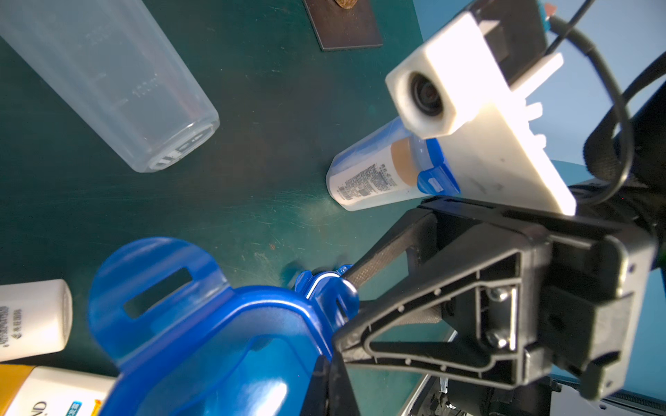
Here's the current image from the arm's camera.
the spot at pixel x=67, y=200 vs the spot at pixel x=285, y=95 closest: spot at pixel x=67, y=200
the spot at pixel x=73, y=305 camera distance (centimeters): 15
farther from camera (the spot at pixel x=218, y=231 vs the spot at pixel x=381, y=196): spot at pixel x=381, y=196
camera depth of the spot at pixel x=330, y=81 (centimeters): 30
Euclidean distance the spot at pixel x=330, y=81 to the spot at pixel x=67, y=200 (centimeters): 27
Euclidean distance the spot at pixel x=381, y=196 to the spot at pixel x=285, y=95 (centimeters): 15
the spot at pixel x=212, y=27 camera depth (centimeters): 21
